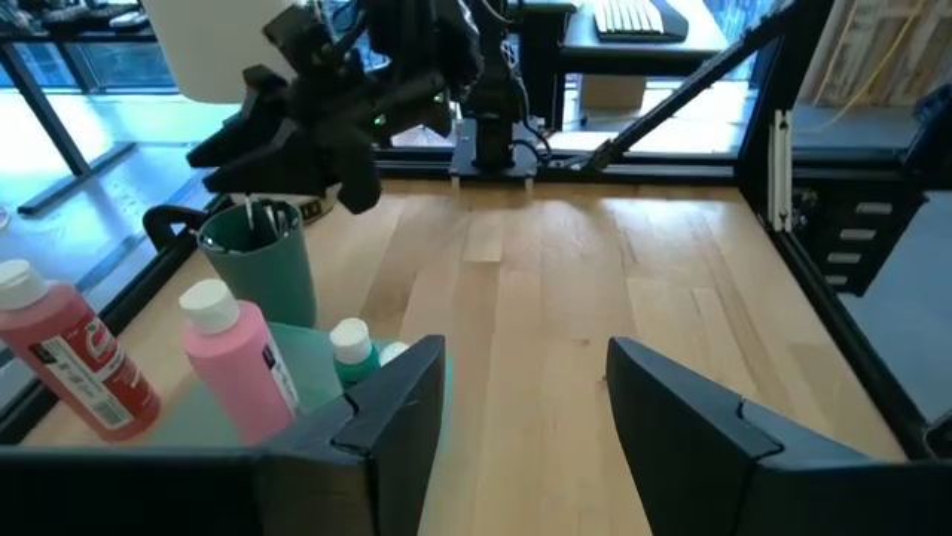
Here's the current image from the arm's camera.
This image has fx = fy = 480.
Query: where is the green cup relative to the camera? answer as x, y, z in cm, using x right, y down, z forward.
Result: (-18.1, 0.0, 40.5)
